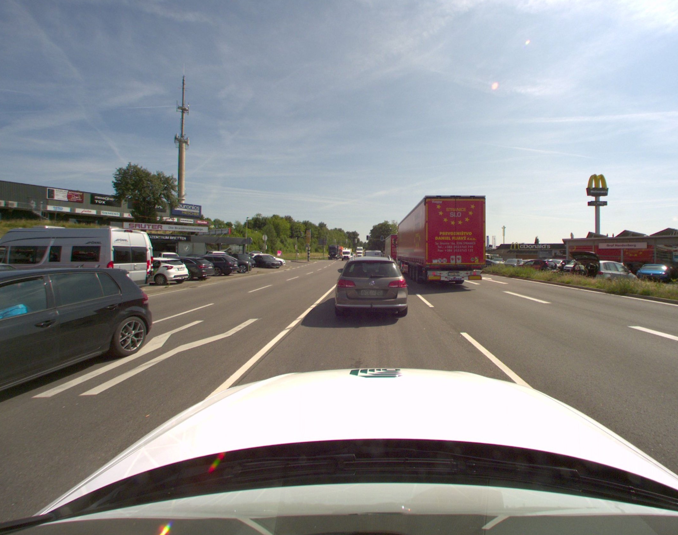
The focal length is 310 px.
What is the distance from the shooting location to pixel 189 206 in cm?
8265

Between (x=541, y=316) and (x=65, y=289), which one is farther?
(x=541, y=316)

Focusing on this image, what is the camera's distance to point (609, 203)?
4014 centimetres

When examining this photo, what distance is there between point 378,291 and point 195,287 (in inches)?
493

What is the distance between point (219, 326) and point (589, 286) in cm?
1382

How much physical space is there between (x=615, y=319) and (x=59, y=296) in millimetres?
10296

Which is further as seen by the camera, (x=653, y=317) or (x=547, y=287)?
(x=547, y=287)

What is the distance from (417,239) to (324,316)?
887 centimetres

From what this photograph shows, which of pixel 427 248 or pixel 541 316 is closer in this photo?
pixel 541 316

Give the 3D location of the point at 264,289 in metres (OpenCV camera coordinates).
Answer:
(-3.29, 0.98, 14.54)

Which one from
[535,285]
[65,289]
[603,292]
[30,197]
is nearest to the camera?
[65,289]

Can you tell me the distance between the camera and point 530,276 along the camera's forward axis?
16.8 m

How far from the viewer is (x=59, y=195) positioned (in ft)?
213

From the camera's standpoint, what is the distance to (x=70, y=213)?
6482cm

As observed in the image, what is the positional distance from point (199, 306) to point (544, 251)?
1888 inches

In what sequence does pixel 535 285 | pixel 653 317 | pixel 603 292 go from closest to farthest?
pixel 653 317, pixel 603 292, pixel 535 285

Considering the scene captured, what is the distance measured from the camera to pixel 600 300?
8945 mm

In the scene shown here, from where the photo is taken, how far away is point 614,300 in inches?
353

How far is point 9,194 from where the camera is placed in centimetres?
6026

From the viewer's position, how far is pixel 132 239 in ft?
44.4

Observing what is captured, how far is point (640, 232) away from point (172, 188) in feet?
227

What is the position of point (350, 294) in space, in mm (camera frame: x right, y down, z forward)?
(281, 578, 6762)

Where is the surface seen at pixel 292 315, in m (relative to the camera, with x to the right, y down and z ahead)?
(-1.11, 1.16, 7.92)
